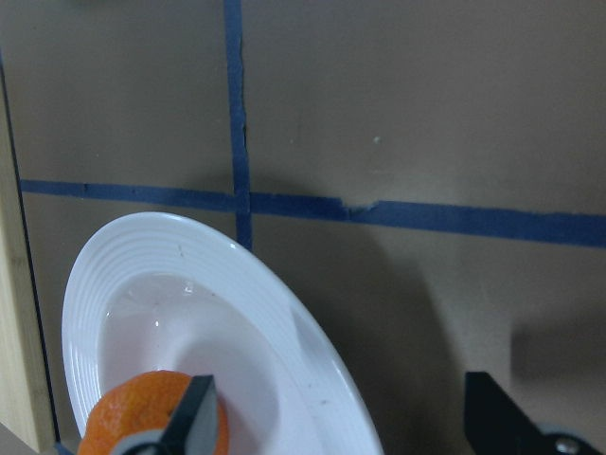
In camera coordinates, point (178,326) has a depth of 24.1 centimetres.
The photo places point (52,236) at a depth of 32.9 centimetres.
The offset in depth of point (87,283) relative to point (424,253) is 8.2 centimetres.
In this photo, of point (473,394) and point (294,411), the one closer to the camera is point (473,394).
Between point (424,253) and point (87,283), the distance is 18.5 centimetres.
